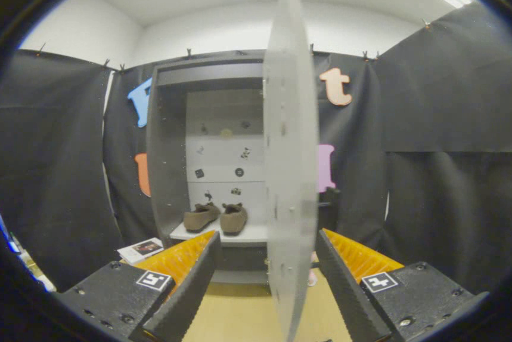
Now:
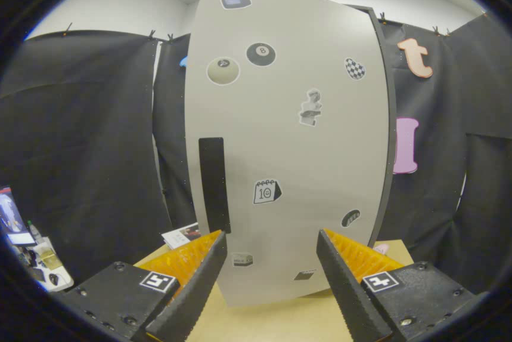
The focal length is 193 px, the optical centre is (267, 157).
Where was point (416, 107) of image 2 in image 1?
[334, 133]
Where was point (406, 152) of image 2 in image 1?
[324, 174]
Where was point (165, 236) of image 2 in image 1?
[120, 251]
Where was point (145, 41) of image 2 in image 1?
[100, 70]
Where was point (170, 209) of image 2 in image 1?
[122, 230]
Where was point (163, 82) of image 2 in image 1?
[112, 113]
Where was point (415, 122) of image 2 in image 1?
[331, 147]
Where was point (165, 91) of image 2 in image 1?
[114, 121]
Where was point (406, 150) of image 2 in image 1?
[323, 173]
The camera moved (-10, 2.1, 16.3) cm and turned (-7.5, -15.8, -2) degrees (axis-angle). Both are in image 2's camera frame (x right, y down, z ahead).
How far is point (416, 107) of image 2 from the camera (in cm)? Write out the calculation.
Match in image 1: (334, 133)
Lens distortion: too large to triangulate
Estimated depth ≈ 70.1 cm
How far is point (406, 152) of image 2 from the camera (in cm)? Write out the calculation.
Match in image 1: (324, 174)
Lens distortion: too large to triangulate
Estimated depth ≈ 75.1 cm
